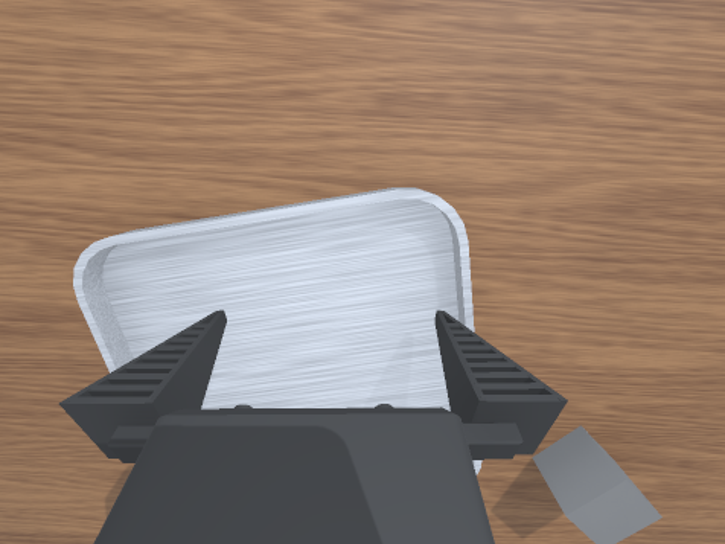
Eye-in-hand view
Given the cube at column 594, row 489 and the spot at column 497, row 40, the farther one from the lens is the cube at column 594, row 489.
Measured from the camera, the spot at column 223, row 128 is 0.13 meters away.
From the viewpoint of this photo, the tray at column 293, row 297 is 0.15 meters away.
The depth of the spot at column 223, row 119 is 0.13 meters.
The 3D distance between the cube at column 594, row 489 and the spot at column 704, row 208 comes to 0.13 meters.
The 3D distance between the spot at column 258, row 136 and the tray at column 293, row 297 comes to 0.07 meters.
